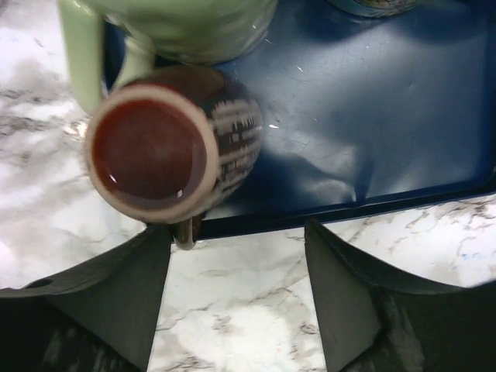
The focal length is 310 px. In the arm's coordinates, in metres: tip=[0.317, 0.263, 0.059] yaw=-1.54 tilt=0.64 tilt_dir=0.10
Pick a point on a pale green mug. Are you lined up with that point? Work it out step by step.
Pale green mug: at (188, 31)
Going straight down, the gripper lands at: (243, 204)
Gap right in the image: about -0.012 m
Gap up in the image: about 0.080 m
Image right, in the arm's axes = (cos(yaw), sin(yaw)) = (cos(-1.54), sin(-1.54)) = (0.031, -1.000)
Image up, in the arm's axes = (-sin(yaw), cos(yaw)) = (1.000, 0.031)
Move = gap right * image right + gap up * image up = -0.012 * (0.031, -1.000) + 0.080 * (1.000, 0.031) = (0.080, 0.014) m
Target = tip + move = (0.317, 0.263) + (0.080, 0.014) = (0.397, 0.277) m
Distance to move = sqrt(0.080^2 + 0.014^2) = 0.081 m
Lined up (within 0.02 m)? 0.081 >= 0.02, so no
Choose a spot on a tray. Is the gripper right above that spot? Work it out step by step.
Tray: at (380, 106)
Going straight down, the gripper lands at: (243, 204)
Gap right in the image: about 0.079 m
Gap up in the image: about 0.058 m
Image right, in the arm's axes = (cos(yaw), sin(yaw)) = (cos(-1.54), sin(-1.54)) = (0.031, -1.000)
Image up, in the arm's axes = (-sin(yaw), cos(yaw)) = (1.000, 0.031)
Move = gap right * image right + gap up * image up = 0.079 * (0.031, -1.000) + 0.058 * (1.000, 0.031) = (0.060, -0.077) m
Target = tip + move = (0.317, 0.263) + (0.060, -0.077) = (0.377, 0.186) m
Distance to move = sqrt(0.060^2 + (-0.077)^2) = 0.098 m
Lined up (within 0.02 m)? 0.098 >= 0.02, so no
